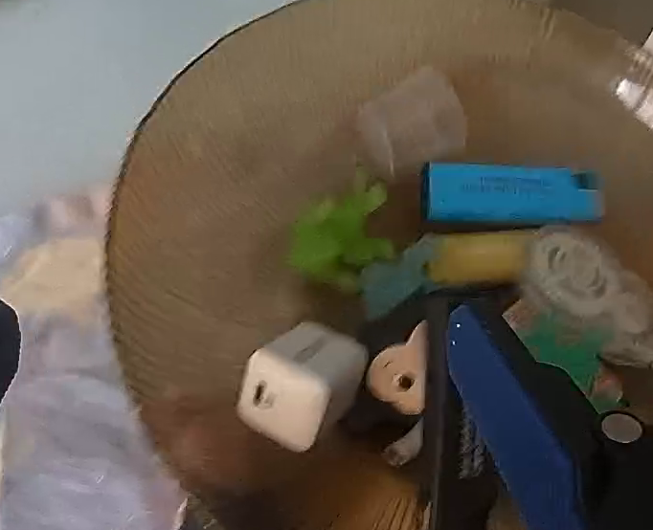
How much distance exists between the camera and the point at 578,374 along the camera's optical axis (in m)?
0.191

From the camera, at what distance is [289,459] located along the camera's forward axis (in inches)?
7.04

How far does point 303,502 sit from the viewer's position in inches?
6.42

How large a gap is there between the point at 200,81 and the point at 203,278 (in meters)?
0.071

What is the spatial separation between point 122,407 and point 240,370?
48mm

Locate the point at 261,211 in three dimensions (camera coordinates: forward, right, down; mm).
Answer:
(236, -26, -21)

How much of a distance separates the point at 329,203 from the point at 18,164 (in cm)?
15.6

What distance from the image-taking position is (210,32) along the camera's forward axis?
337 mm

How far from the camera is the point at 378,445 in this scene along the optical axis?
19.6 cm

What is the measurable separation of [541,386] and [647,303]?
0.164 m

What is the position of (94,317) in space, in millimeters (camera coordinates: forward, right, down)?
(221, -90, 23)

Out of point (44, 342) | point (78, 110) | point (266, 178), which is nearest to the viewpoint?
point (44, 342)

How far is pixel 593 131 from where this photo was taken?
266mm

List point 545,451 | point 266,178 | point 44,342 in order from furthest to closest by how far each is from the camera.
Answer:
point 266,178 > point 44,342 > point 545,451

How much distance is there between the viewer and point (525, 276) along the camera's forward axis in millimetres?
219

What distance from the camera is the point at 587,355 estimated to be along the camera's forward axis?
0.196 metres

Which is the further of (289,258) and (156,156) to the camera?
(289,258)

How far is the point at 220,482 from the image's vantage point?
146 mm

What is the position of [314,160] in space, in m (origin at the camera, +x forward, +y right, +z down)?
(0.254, -0.005, -0.045)

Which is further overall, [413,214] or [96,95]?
[96,95]

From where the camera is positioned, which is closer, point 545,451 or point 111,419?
point 545,451

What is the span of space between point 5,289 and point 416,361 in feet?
0.541

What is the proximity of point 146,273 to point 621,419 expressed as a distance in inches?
5.26
